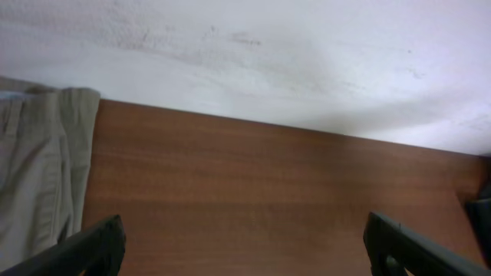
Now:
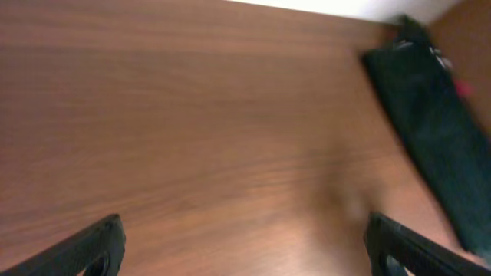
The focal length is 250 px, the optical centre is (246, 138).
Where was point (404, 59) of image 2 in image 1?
out of view
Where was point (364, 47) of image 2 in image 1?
[467, 189]
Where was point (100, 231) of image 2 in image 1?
on the gripper
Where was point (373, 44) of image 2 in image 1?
[475, 186]
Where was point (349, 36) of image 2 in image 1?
[452, 175]
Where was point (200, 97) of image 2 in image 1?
[328, 264]
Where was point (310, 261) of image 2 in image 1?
out of view
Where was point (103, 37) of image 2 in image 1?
[247, 191]
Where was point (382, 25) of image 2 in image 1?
[480, 160]
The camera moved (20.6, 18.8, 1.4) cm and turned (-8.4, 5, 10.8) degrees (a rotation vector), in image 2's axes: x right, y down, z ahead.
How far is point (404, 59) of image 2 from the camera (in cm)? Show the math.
Same point in image 1: out of view, so can't triangulate
Estimated depth: about 68.9 cm
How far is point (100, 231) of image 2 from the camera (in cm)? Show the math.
Same point in image 1: it moves with the camera, so can't triangulate
Estimated depth: about 8.1 cm
